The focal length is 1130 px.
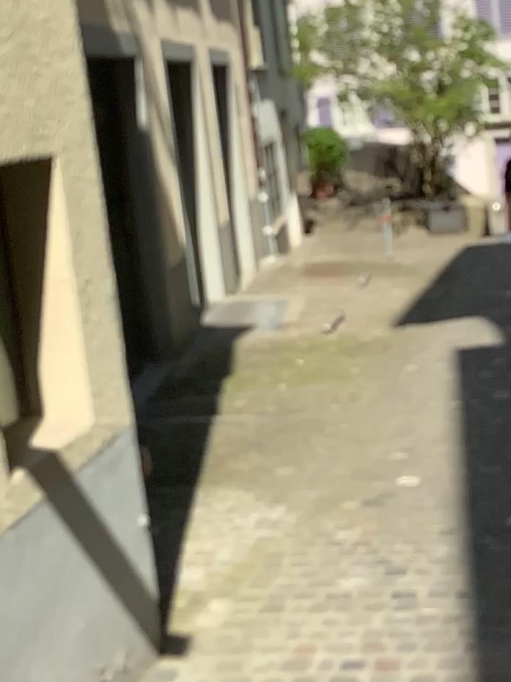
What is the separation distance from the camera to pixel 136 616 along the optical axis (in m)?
3.47

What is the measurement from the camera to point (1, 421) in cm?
279

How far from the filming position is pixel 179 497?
3.82 metres

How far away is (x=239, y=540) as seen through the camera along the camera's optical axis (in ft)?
14.6

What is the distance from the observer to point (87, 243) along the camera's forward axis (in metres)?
3.29

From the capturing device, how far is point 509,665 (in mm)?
3149

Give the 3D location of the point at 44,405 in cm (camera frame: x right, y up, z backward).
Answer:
(-56, -17, -314)

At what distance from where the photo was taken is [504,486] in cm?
468

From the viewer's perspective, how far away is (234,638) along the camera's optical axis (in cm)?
359

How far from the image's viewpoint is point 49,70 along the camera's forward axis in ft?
10.0
